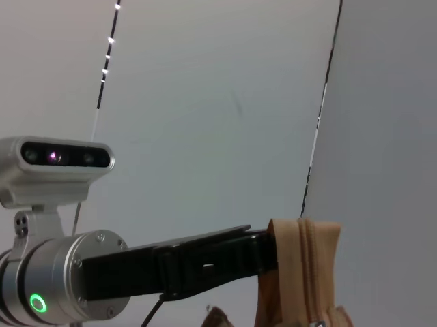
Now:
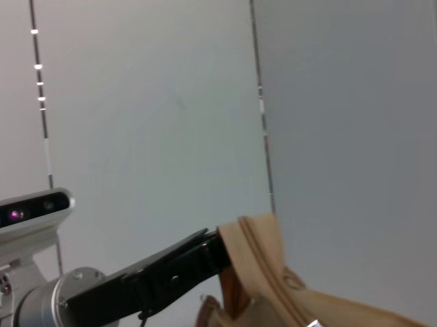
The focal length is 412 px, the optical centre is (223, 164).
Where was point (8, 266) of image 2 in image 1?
[30, 208]
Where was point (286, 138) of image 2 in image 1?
[333, 174]
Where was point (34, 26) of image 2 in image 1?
out of view
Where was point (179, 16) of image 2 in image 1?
[259, 24]
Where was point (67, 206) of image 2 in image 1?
[107, 165]
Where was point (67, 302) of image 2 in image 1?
[83, 262]
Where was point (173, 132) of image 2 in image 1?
[220, 136]
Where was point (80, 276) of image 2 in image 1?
[102, 238]
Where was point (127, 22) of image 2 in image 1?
[207, 18]
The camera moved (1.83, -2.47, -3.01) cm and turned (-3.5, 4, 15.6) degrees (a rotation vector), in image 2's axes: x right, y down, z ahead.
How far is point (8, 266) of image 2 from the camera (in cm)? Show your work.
Same point in image 1: (30, 208)
Lens distortion: small
With the camera's turn undone = (30, 208) rotated by (3.5, -4, -15.6) degrees = (12, 240)
Parallax in y = 240 - 266 = -26 px
Pixels from centre = 240 - 164 = 76 px
Depth = (focal length * move down - pixels from centre * move ahead) / parallax = (412 * (-2.47) - 76 * (-3.01)) / (-26) = (-1017.64 - (-228.76)) / (-26) = -788.88 / (-26) = 30.3 cm
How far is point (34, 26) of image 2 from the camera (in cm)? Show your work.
Same point in image 1: out of view, so can't triangulate
Depth by eye ≈ 67.4 cm
